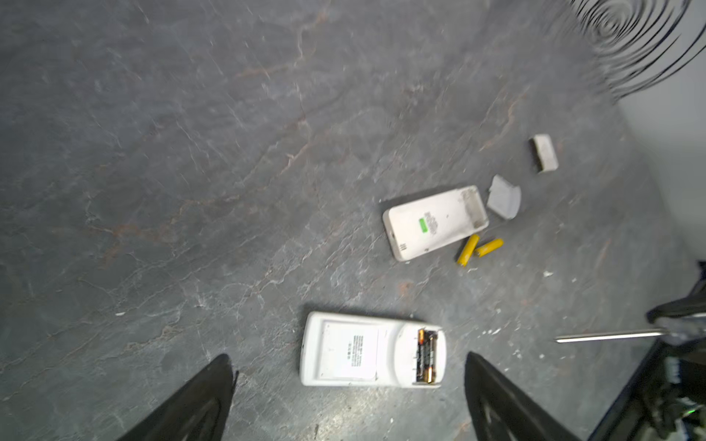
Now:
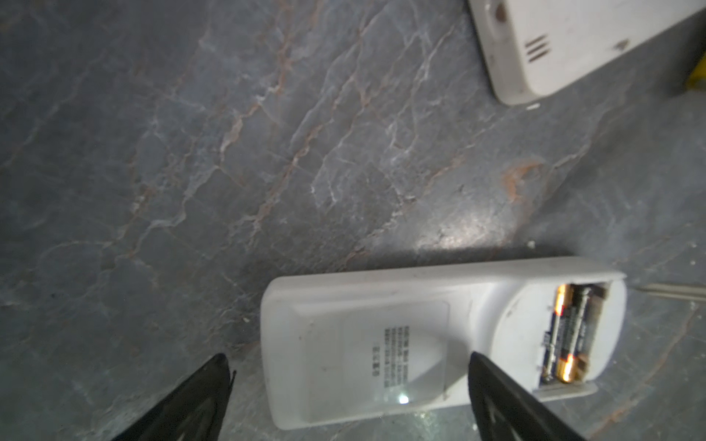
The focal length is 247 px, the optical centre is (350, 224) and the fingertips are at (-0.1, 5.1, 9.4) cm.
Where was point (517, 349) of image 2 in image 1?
[404, 357]
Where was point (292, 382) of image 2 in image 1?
[314, 355]
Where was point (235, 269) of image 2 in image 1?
[295, 306]
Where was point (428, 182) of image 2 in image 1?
[372, 282]
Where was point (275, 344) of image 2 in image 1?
[311, 335]
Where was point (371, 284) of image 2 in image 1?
[350, 315]
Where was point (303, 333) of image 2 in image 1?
[324, 330]
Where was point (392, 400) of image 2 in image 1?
[354, 375]
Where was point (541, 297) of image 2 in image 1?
[412, 331]
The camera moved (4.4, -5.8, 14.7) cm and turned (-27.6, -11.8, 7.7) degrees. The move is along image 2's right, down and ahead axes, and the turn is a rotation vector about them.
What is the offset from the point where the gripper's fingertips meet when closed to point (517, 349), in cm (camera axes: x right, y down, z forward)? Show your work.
Same point in image 1: (404, 357)
Lens distortion: small
With the camera's turn undone = (404, 357) rotated by (27.6, 11.8, -7.7) degrees = (460, 220)
Shift in y = 220 - 349 = -129 px
Pixels from centre = 220 - 224 = -4 px
Depth = (focal length * move down - pixels from centre * move ahead) / shift = (247 * (-5.8) - (-4) * 14.7) / (-129) = (-1432.6 - (-58.8)) / (-129) = -1373.8 / (-129) = 10.6 cm
Right of the camera: about 7.2 cm
Down from the camera: about 5.0 cm
From the fingertips = (right, down, depth) - fingertips = (7.2, 5.0, 10.6) - (-0.1, 5.1, 9.4) = (7.3, -0.1, 1.2) cm
Between the fingers? no
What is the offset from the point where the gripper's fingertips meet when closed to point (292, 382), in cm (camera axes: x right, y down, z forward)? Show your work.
Same point in image 1: (314, 355)
Lens distortion: small
With the camera's turn undone = (314, 355) rotated by (27.6, 11.8, -7.7) degrees = (375, 225)
Shift in y = 225 - 382 = -157 px
Pixels from centre = 225 - 224 = 1 px
Depth = (focal length * move down - pixels from centre * move ahead) / shift = (247 * (-5.8) - 1 * 14.7) / (-157) = (-1432.6 - 14.7) / (-157) = -1447.3 / (-157) = 9.2 cm
Right of the camera: about -2.2 cm
Down from the camera: about 5.5 cm
From the fingertips = (right, down, depth) - fingertips = (-2.2, 5.5, 9.2) - (-0.1, 5.1, 9.4) = (-2.1, 0.4, -0.2) cm
Between the fingers? maybe
